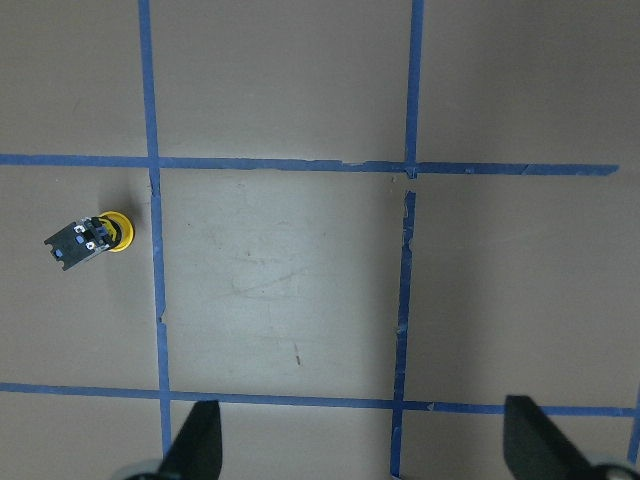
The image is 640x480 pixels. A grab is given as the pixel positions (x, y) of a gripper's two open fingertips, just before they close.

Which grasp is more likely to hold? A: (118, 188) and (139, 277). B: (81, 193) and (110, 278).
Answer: B

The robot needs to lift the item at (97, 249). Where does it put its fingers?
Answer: [[78, 207], [105, 267]]

